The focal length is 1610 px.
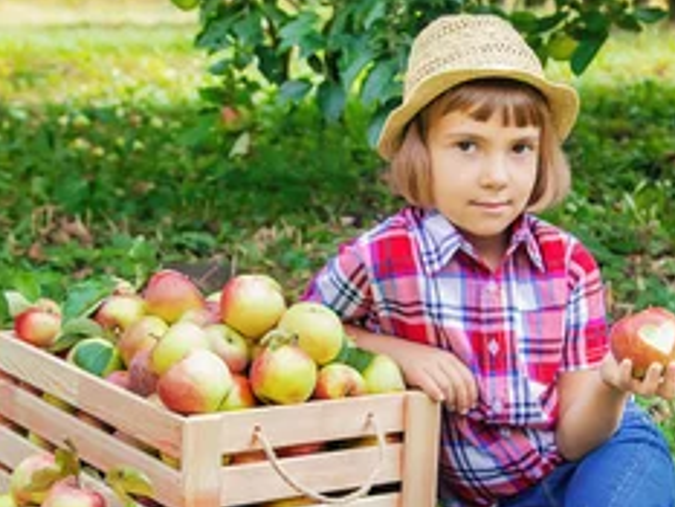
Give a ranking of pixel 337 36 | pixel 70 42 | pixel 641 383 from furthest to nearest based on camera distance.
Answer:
pixel 70 42 > pixel 337 36 > pixel 641 383

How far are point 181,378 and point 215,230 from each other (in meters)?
2.70

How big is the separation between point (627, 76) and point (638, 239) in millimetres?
5027

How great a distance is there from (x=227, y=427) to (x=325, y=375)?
0.24 metres

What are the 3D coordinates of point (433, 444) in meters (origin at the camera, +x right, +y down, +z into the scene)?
(0.17, 0.35, 2.92)

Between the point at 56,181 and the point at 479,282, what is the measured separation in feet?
10.4

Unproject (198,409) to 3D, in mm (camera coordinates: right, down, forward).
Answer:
(-233, 262, 2700)

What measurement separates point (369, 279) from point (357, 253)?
0.18 ft

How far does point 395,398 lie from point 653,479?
50 centimetres

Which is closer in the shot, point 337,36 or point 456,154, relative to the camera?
point 456,154

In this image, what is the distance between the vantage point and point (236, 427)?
8.82 feet

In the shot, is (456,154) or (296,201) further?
(296,201)

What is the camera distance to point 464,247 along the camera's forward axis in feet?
9.67

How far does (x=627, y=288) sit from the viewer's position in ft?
15.6

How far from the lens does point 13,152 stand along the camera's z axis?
655 cm

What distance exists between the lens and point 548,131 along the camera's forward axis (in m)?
2.99

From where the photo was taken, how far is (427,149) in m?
2.97

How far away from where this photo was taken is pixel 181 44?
41.6ft

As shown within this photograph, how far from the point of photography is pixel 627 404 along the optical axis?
3.07 m

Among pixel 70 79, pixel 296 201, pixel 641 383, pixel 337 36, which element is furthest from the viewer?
pixel 70 79

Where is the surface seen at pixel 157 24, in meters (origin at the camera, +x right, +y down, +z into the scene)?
(-1.92, -2.44, 17.45)

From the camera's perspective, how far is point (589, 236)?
5237 millimetres

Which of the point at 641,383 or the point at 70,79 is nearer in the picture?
the point at 641,383
